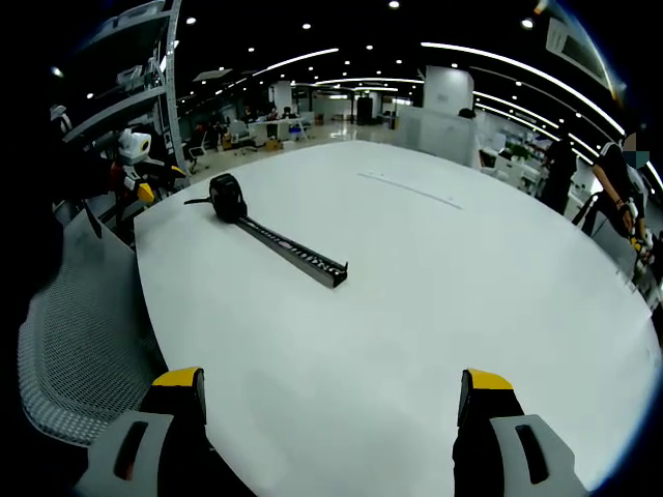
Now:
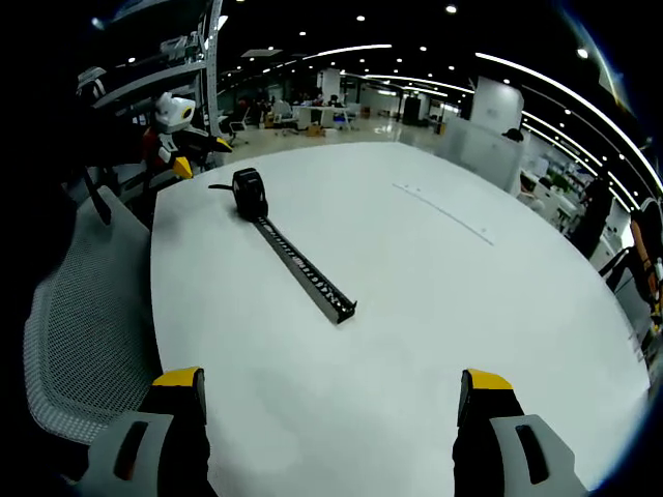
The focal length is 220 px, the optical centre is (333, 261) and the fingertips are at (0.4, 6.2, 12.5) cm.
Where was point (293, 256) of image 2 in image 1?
[279, 241]
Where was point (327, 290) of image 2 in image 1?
[318, 261]
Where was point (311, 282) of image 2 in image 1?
[300, 258]
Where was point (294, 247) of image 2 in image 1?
[278, 234]
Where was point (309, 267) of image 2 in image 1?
[296, 247]
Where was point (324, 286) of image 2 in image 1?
[314, 258]
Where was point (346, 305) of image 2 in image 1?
[339, 268]
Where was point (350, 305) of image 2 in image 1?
[342, 268]
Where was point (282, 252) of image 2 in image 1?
[268, 240]
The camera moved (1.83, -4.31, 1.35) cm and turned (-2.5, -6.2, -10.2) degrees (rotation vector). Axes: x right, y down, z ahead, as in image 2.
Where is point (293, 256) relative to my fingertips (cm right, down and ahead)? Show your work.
Same point in image 1: (279, 241)
Lens distortion: small
Without the rotation = (279, 241) rotated by (2.5, 6.2, 10.2) degrees = (308, 225)
Disparity in y = 225 - 256 = -31 px
Pixels from centre = 225 - 261 = -36 px
Depth = (focal length * move down - pixels from centre * move ahead) / disparity = (220 * (-4.31) - (-36) * 1.35) / (-31) = (-948.2 - (-48.6)) / (-31) = -899.6 / (-31) = 29.0 cm
Right of the camera = (x - centre x) * depth / focal length = (293 - 333) * 29.0 / 220 = -5.3 cm
Down from the camera = (y - centre y) * depth / focal length = (256 - 261) * 29.0 / 220 = -0.7 cm
From the fingertips = (right, down, depth) - fingertips = (-5.3, -0.7, 29.0) - (0.4, 6.2, 12.5) = (-5.7, -6.9, 16.5) cm
Between the fingers? no
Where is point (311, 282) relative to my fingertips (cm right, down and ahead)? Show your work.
Same point in image 1: (300, 258)
Lens distortion: small
Without the rotation = (300, 258) rotated by (2.5, 6.2, 10.2) degrees = (326, 245)
Disparity in y = 245 - 282 = -37 px
Pixels from centre = 245 - 261 = -16 px
Depth = (focal length * move down - pixels from centre * move ahead) / disparity = (220 * (-4.31) - (-16) * 1.35) / (-37) = (-948.2 - (-21.6)) / (-37) = -926.6 / (-37) = 25.0 cm
Right of the camera = (x - centre x) * depth / focal length = (311 - 333) * 25.0 / 220 = -2.5 cm
Down from the camera = (y - centre y) * depth / focal length = (282 - 261) * 25.0 / 220 = 2.4 cm
From the fingertips = (right, down, depth) - fingertips = (-2.5, 2.4, 25.0) - (0.4, 6.2, 12.5) = (-2.9, -3.8, 12.5) cm
Between the fingers? no
